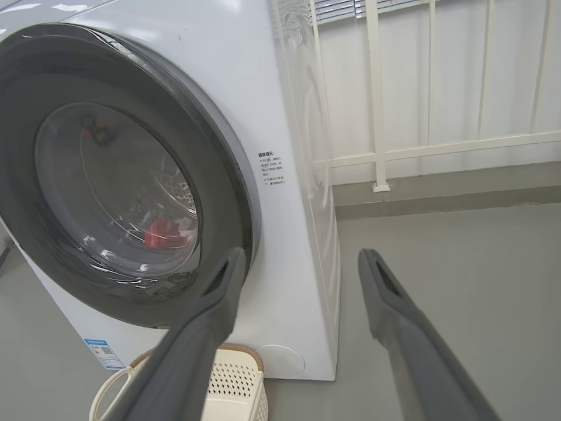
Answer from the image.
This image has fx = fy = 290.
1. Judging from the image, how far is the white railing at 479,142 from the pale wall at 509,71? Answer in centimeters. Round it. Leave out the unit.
29
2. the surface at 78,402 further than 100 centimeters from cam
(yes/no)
No.
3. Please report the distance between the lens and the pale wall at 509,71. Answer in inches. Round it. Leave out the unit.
44
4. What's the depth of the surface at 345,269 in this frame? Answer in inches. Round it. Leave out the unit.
37
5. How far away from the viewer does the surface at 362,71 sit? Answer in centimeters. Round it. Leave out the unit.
129
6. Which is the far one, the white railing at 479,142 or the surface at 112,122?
white railing at 479,142
